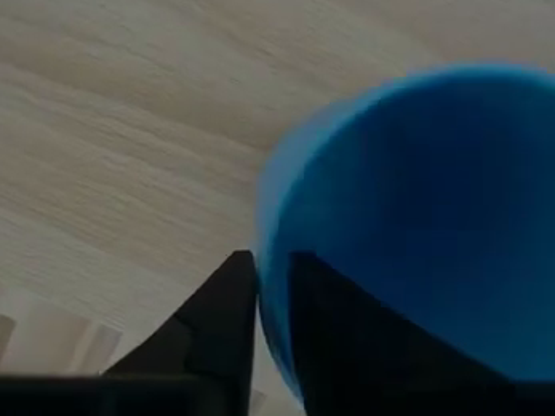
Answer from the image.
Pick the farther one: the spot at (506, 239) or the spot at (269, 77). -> The spot at (269, 77)
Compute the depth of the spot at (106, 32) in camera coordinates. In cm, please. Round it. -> 18 cm
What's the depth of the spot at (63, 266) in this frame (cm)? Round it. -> 19 cm
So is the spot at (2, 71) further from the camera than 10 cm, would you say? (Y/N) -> Y
